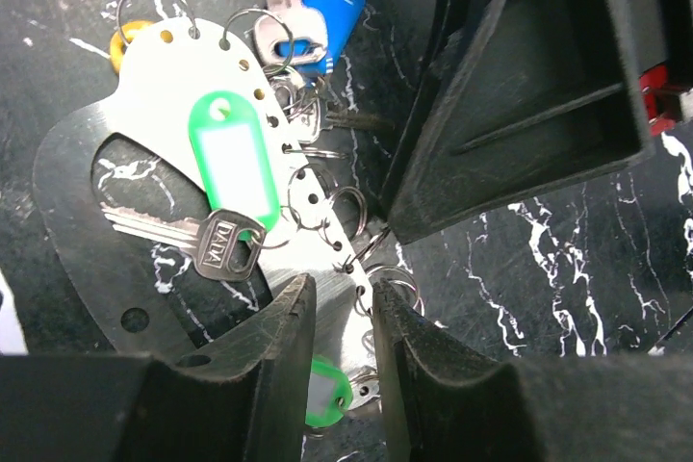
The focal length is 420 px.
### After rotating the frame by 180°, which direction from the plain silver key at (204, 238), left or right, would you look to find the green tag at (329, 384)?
left

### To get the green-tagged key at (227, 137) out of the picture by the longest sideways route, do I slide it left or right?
right

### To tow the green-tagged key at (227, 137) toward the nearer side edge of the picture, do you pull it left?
yes

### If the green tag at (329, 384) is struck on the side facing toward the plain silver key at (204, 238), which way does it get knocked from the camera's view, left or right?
right

